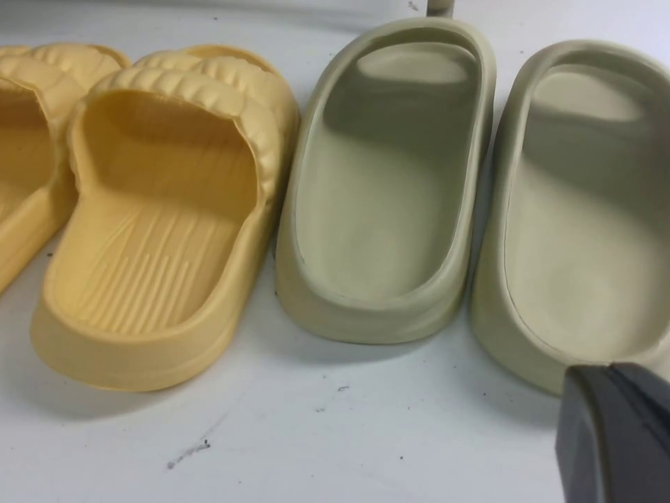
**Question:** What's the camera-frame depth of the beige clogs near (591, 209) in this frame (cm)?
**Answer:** Looks like 30.1 cm.

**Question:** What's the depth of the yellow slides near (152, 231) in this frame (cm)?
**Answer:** Looks like 30.6 cm.

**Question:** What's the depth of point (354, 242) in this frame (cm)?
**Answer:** Looks like 29.6 cm.

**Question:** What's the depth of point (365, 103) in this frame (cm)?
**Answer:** Looks like 35.9 cm.

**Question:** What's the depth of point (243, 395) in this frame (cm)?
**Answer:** Looks like 26.3 cm.

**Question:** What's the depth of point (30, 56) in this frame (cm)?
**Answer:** Looks like 35.0 cm.

